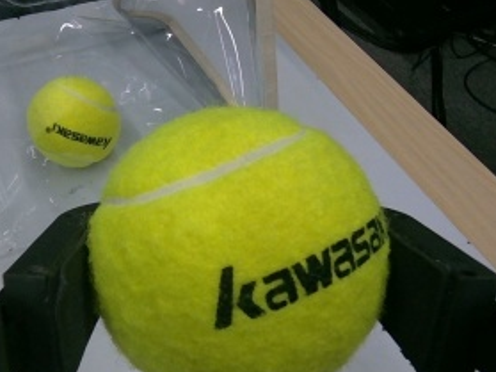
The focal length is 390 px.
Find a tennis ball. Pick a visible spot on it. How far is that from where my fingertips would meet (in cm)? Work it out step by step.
Where the fingertips would meet: pixel (228, 235), depth: about 11.2 cm
Tennis ball: pixel (239, 246), depth: about 6.7 cm
Ahead = object depth - fingertip depth = 6.7 - 11.2 = -4.5 cm
Right of the fingertips: about -0.2 cm
Down from the fingertips: about -0.1 cm
Total distance = sqrt(ahead^2 + right^2 + down^2) = sqrt((-4.5)^2 + (-0.2)^2 + (-0.1)^2) = 4.5 cm
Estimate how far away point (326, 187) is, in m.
0.072
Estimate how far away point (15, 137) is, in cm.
32.5
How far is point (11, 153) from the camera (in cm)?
31.5
